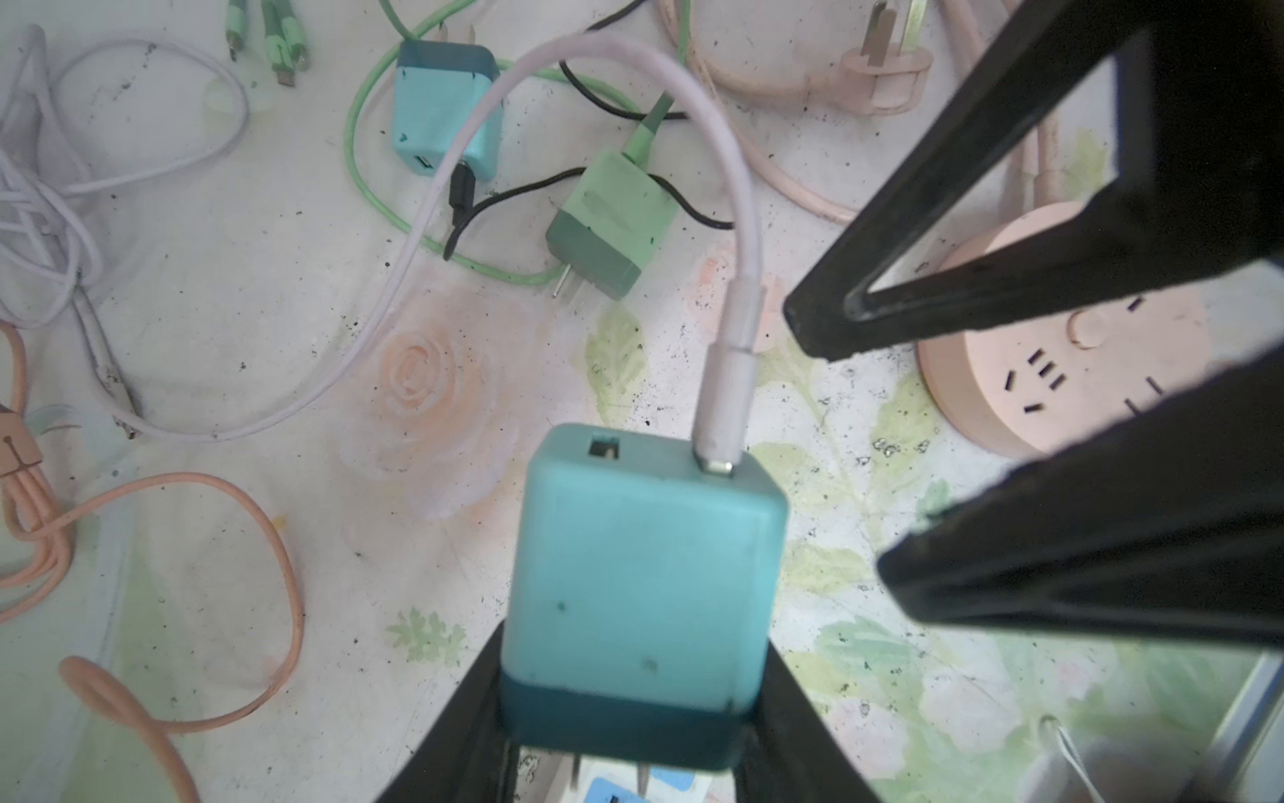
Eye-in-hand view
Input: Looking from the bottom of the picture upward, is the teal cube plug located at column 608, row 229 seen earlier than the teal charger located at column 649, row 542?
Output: no
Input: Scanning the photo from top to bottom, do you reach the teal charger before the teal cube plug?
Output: no
